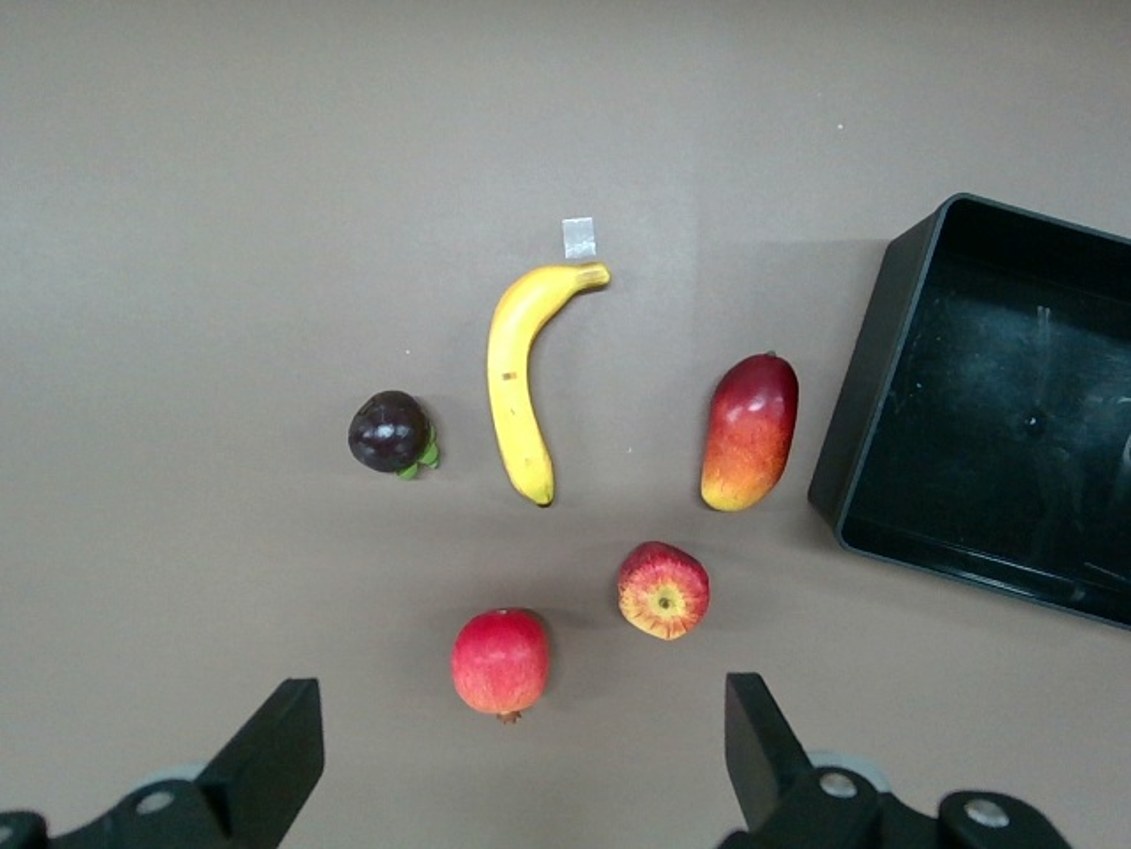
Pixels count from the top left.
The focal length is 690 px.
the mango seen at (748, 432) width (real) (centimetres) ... 6
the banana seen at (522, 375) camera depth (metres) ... 0.51
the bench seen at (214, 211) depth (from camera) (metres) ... 0.54
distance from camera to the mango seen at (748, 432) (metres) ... 0.49
